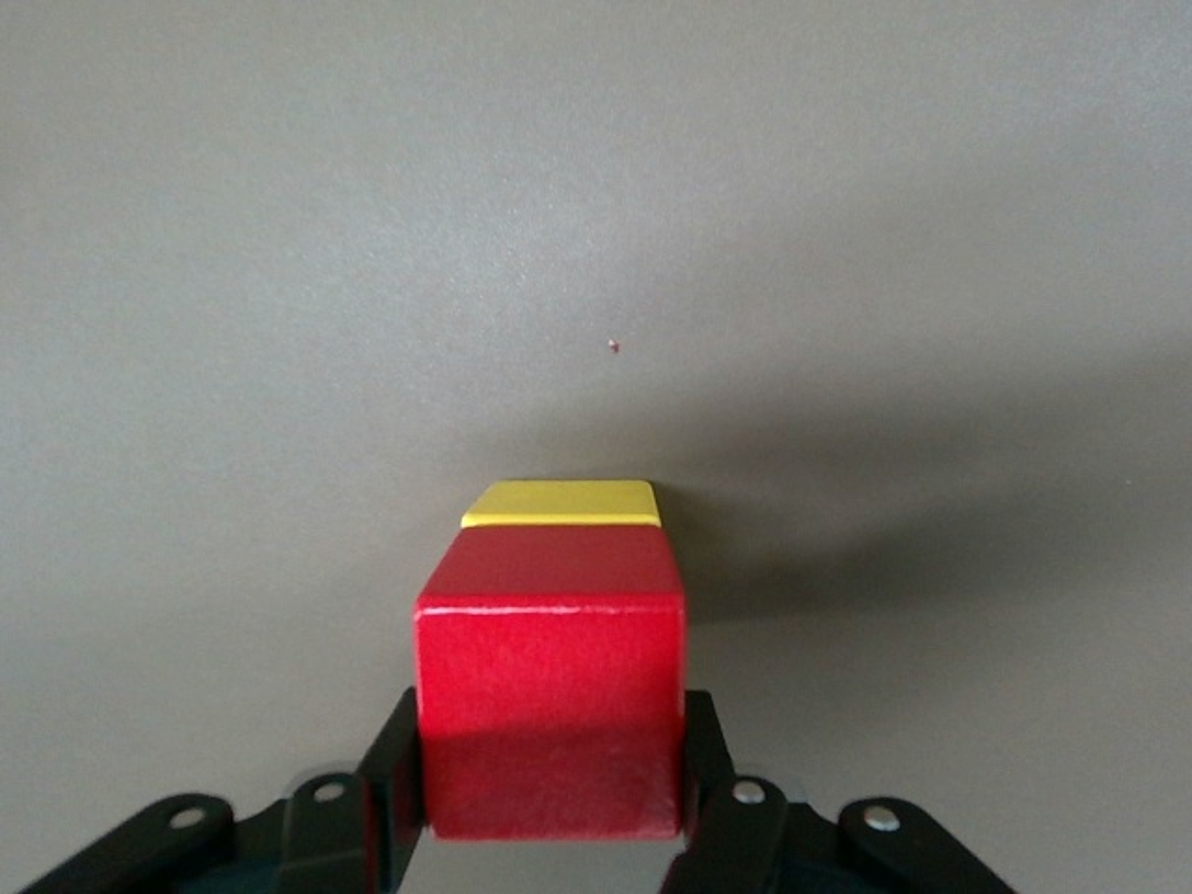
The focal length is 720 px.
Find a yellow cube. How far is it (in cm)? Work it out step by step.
Position in the image: (559, 503)
Endpoints: (471, 504), (656, 503)
Size in the image = √((656 − 471)² + (504 − 503)²) = 185 px
Physical size ≈ 5.1 cm
Depth = focal length × physical size ÷ size in the image = 720 × 5.1 ÷ 185 = 19.8 cm
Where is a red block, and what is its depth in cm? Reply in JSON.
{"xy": [548, 690], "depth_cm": 13.5}
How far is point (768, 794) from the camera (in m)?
0.11
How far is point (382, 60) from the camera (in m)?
0.20
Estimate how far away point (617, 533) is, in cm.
17.3
